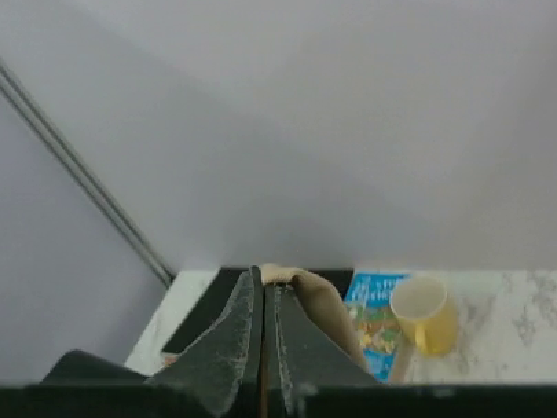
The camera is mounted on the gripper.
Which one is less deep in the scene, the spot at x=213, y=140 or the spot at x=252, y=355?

the spot at x=252, y=355

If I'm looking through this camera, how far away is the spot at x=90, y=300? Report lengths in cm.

~107.8 centimetres

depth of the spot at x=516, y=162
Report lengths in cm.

~69.9 centimetres

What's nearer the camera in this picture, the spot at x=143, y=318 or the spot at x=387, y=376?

the spot at x=387, y=376

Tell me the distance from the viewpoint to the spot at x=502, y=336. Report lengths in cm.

~76.2 centimetres

